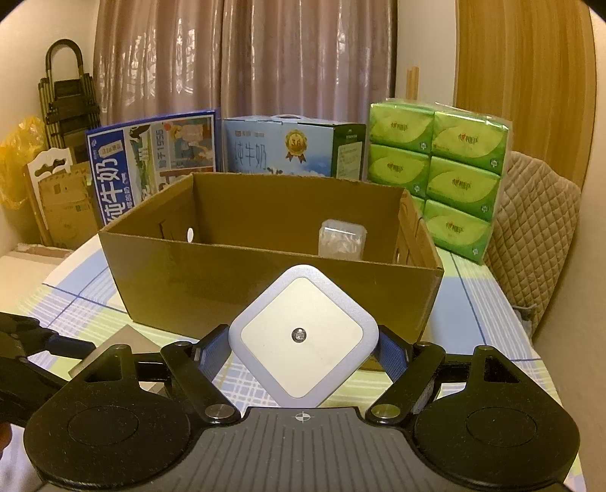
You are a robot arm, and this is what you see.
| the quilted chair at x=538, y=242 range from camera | 55.0 cm |
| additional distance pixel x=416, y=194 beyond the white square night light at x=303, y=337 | 35.5 cm |
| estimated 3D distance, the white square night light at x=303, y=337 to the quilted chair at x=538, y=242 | 75.3 cm |
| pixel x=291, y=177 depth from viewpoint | 38.8 cm |
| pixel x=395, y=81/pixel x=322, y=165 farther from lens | pixel x=395, y=81 |
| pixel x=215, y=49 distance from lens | 110.9 cm |
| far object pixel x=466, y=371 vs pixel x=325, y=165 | pixel x=325, y=165 |
